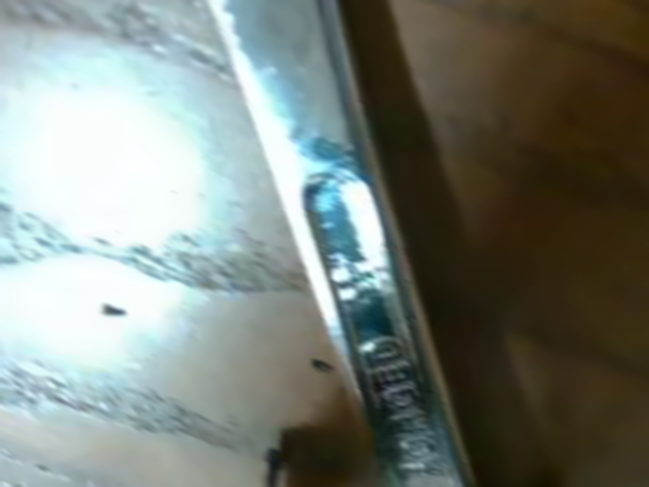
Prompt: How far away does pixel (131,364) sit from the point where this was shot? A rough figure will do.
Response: 9cm.

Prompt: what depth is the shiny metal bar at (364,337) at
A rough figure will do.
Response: 8cm.

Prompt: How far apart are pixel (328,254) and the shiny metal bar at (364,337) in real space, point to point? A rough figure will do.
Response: 1cm.

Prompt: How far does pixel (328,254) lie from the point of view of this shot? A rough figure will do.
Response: 7cm.

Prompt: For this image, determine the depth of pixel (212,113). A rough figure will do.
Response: 7cm.

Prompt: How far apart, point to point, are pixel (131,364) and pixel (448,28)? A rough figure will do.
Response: 5cm.

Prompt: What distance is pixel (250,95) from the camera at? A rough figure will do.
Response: 7cm.

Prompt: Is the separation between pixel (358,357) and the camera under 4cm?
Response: No.

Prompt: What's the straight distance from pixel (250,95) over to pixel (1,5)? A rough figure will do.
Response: 3cm.

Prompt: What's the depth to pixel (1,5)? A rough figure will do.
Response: 7cm.

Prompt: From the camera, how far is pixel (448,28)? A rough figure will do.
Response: 7cm.

